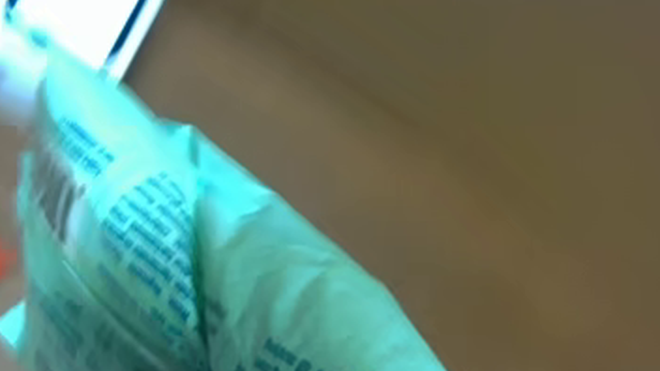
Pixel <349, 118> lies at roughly 53.5 cm from the camera.
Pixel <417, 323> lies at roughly 49.5 cm from the camera.
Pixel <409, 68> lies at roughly 49.1 cm from the camera.
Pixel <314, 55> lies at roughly 52.1 cm from the camera.
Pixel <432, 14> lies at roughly 44.1 cm from the camera.
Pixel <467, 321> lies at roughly 51.7 cm from the camera.
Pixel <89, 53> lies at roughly 38.3 cm from the camera.
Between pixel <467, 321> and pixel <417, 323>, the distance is 5.1 cm.
